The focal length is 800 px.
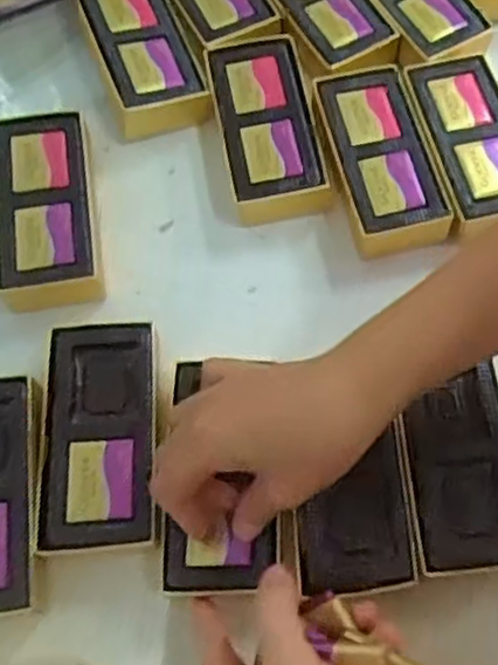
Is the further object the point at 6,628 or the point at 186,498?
the point at 6,628

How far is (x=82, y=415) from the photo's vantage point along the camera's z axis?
0.415m

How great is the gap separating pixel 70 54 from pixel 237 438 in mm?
329

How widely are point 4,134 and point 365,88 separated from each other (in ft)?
0.724

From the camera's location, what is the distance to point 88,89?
0.525m

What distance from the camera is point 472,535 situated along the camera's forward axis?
0.386m

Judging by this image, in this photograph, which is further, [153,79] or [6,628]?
[153,79]

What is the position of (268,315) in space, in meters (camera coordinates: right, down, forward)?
(0.012, -0.010, 0.464)

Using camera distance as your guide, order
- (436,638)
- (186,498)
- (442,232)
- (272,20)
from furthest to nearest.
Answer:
(272,20), (442,232), (436,638), (186,498)

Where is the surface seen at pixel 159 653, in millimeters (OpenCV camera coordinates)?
(-43, 155, 401)

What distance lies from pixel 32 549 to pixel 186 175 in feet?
0.775

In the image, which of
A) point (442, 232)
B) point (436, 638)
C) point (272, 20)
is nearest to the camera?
point (436, 638)

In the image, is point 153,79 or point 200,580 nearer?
point 200,580

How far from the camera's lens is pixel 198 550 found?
0.395 m

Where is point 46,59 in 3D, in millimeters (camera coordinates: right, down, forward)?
(-137, -186, 541)

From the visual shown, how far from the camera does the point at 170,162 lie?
503 millimetres

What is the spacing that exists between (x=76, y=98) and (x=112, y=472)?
255mm

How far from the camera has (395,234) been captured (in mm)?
460

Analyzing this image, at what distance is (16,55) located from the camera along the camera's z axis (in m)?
0.543

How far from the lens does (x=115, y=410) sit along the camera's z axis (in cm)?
41.8

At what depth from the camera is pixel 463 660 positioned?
397 millimetres

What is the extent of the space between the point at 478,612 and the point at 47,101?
40.6cm

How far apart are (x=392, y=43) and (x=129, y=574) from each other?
35.0 centimetres
